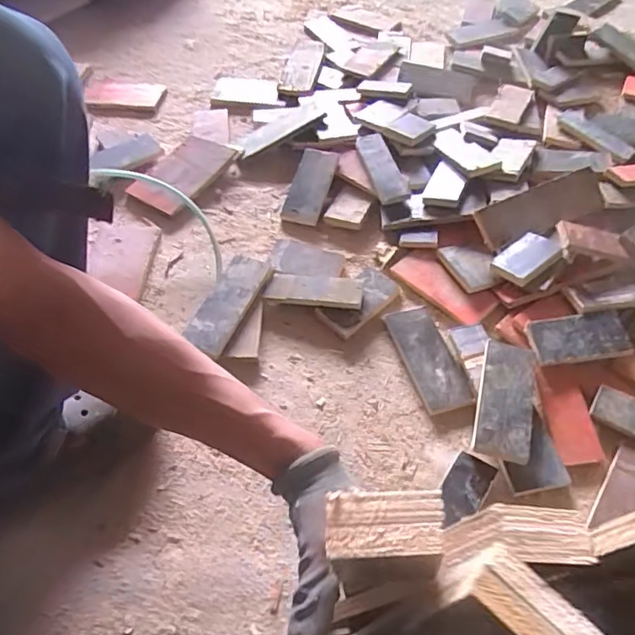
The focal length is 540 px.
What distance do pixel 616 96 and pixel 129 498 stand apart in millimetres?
1130

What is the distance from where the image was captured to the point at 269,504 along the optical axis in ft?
2.02

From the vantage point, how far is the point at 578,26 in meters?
1.14

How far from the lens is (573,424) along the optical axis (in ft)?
2.18

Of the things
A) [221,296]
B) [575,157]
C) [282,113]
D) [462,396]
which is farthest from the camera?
[282,113]

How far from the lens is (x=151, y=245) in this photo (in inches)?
34.19

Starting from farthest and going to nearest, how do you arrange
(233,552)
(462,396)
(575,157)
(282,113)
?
1. (282,113)
2. (575,157)
3. (462,396)
4. (233,552)

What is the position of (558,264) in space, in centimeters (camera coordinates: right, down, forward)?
(34.5, -7.5, 76.7)

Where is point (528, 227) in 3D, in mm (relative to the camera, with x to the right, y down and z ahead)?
(310, -132, 791)

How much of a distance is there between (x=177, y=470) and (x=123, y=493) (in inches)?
2.47

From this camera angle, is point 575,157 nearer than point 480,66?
Yes

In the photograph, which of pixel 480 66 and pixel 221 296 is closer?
pixel 221 296

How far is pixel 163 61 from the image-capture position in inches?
47.19

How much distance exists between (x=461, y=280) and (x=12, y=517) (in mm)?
635

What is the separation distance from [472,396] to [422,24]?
1.01 metres

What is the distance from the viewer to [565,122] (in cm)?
99.6

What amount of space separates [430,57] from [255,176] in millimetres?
536

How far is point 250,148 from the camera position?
39.26 inches

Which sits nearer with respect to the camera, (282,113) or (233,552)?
(233,552)

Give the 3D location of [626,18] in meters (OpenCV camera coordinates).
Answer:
(0.795, -0.766, 1.378)

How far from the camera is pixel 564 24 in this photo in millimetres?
1136

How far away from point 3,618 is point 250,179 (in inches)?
27.84

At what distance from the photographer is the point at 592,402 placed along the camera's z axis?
662 mm
